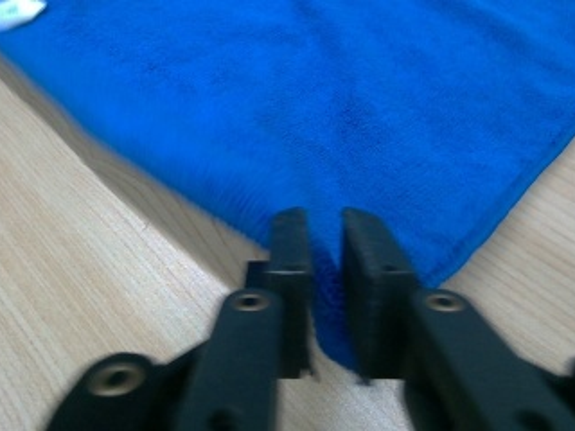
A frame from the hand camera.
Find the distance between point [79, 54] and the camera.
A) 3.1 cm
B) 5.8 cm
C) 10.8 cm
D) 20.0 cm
D
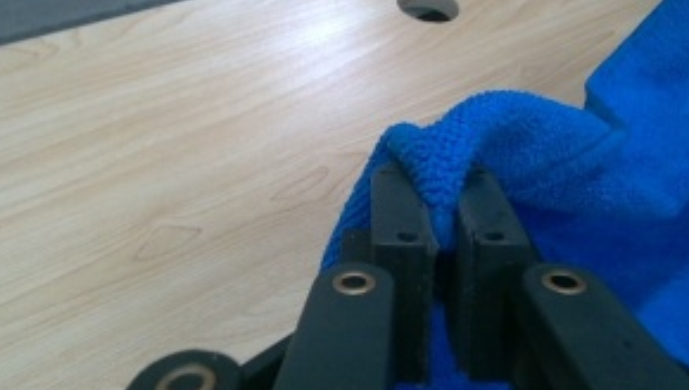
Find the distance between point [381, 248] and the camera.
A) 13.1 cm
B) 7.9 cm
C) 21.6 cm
B
